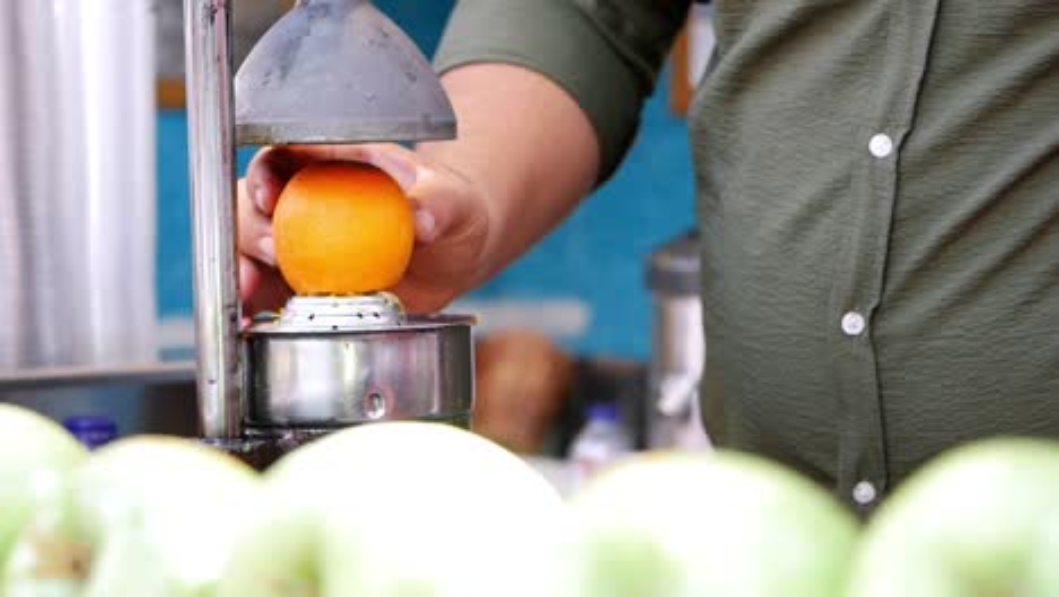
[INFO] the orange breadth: 0.07 metres
